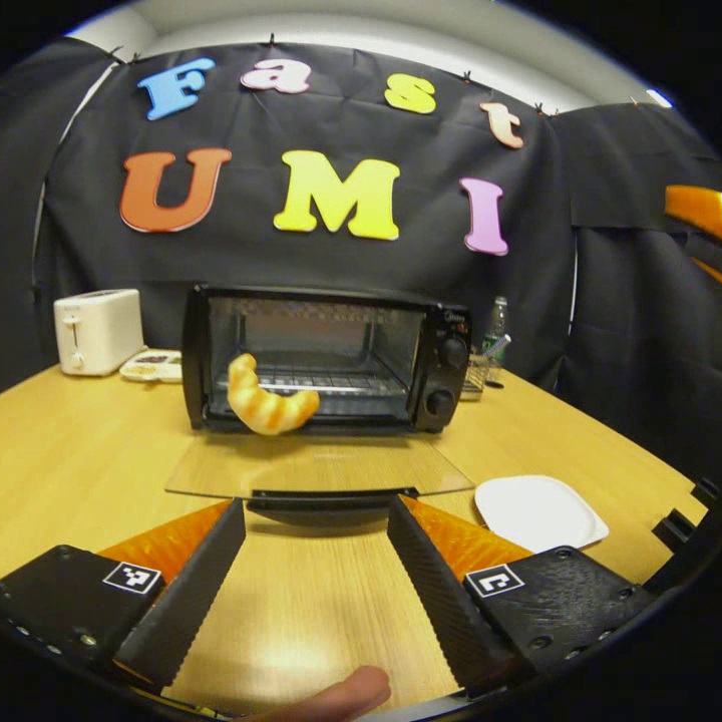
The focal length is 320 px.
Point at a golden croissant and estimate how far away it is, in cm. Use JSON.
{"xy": [270, 398], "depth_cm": 32.0}
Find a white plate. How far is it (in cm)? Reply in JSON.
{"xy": [538, 511], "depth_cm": 22.4}
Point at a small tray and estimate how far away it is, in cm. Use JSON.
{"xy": [153, 365], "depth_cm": 51.9}
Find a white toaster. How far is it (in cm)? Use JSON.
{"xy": [97, 332], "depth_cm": 44.5}
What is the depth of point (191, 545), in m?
0.095
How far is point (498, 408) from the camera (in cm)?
47.6
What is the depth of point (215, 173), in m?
0.647
